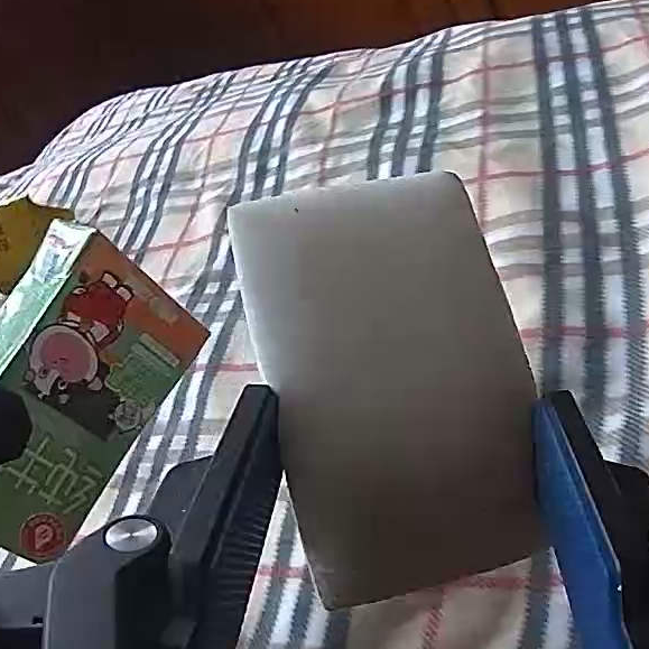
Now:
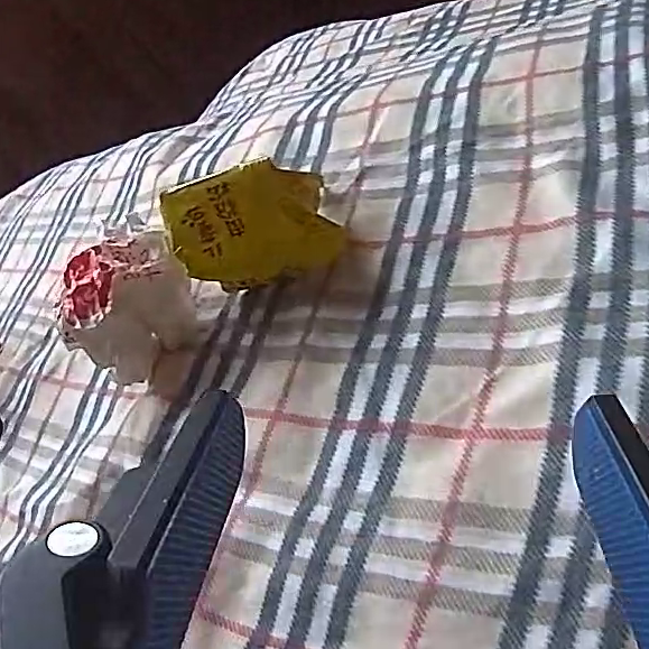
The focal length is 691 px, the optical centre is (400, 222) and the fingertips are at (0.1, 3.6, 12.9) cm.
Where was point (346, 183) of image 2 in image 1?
[89, 216]
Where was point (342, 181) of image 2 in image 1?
[87, 215]
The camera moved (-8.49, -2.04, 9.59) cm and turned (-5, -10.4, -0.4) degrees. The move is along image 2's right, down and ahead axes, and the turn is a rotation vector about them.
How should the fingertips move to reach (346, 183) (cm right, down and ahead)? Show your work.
In image 1: (89, 216)
Lens distortion: too large to triangulate
Estimated depth ≈ 29.2 cm
Right of the camera = (x − centre x) × depth ÷ focal length = (346 − 400) × 29.2 ÷ 691 = -2.3 cm
Down from the camera = (y − centre y) × depth ÷ focal length = (183 − 222) × 29.2 ÷ 691 = -1.6 cm
Offset = (right, down, depth) − fingertips = (-2.3, -1.6, 29.2) − (0.1, 3.6, 12.9) = (-2.4, -5.2, 16.3) cm
Would closing now pinch that exact spot? no
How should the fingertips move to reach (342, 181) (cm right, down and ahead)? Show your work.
In image 1: (87, 215)
Lens distortion: too large to triangulate
Estimated depth ≈ 29.4 cm
Right of the camera = (x − centre x) × depth ÷ focal length = (342 − 400) × 29.4 ÷ 691 = -2.5 cm
Down from the camera = (y − centre y) × depth ÷ focal length = (181 − 222) × 29.4 ÷ 691 = -1.7 cm
Offset = (right, down, depth) − fingertips = (-2.5, -1.7, 29.4) − (0.1, 3.6, 12.9) = (-2.6, -5.3, 16.5) cm
Would closing now pinch that exact spot? no
